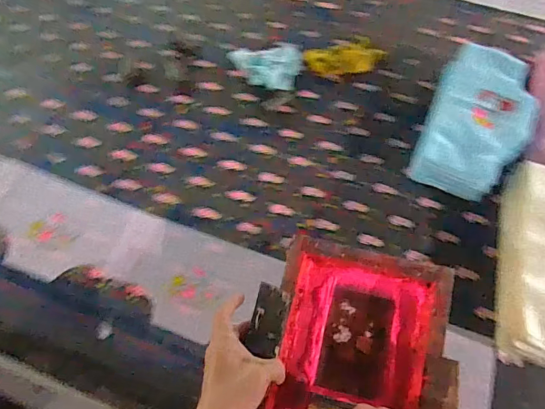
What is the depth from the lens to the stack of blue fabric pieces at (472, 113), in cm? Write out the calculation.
Edge pixels: (505, 52), (453, 195)
Actual size parallel to the image plane ≈ 26.0 cm
Size in the image = √((505 - 453)² + (195 - 52)²) = 152 px
Focal length ≈ 400 px
Depth = focal length × actual size / size in the image = 400 × 26.0 / 152 = 68.4 cm
